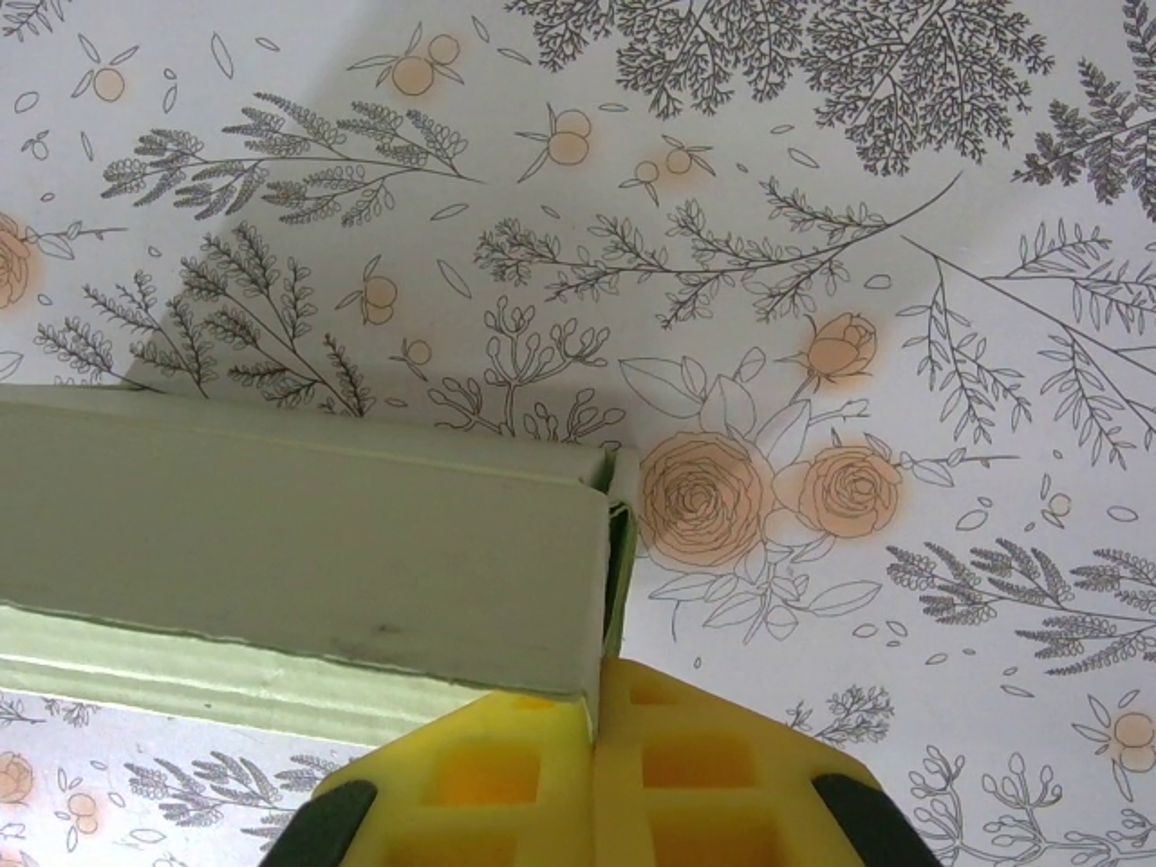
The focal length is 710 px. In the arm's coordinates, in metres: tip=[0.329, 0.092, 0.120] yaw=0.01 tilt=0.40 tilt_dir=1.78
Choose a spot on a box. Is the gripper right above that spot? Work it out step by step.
Box: pixel (318, 577)
Where the gripper would land: (618, 540)
Error right in the picture ≈ -0.034 m
Error up in the picture ≈ 0.018 m (as if seen from straight overhead; perspective puts the point's pixel below the landing spot)
Picture right, in the arm's axes = (cos(yaw), sin(yaw)) = (cos(0.01), sin(0.01)) = (1.000, 0.010)
Picture up, in the arm's axes = (-sin(yaw), cos(yaw)) = (-0.010, 1.000)
Move = error right × picture right + error up × picture up = -0.034 × (1.000, 0.010) + 0.018 × (-0.010, 1.000) = (-0.034, 0.018) m
Target = tip + move = (0.329, 0.092) + (-0.034, 0.018) = (0.295, 0.110) m
Length of the move = √((-0.034)² + 0.018²) = 0.038 m
Lined up (within 0.02 m)? 0.038 ≥ 0.02, so no
